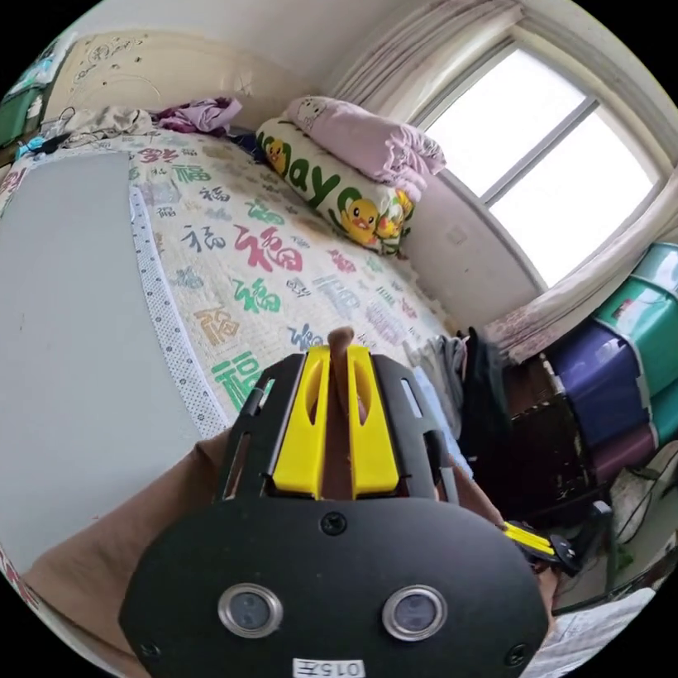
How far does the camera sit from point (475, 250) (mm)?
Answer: It's about 1222 mm away.
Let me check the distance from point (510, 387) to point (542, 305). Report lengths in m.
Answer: The distance is about 0.463 m.
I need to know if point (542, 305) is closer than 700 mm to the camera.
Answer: No
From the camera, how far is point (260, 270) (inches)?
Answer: 23.3 in, roughly.
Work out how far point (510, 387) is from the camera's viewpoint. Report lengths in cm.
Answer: Estimated at 98.6 cm.
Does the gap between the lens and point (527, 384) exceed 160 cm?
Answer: No
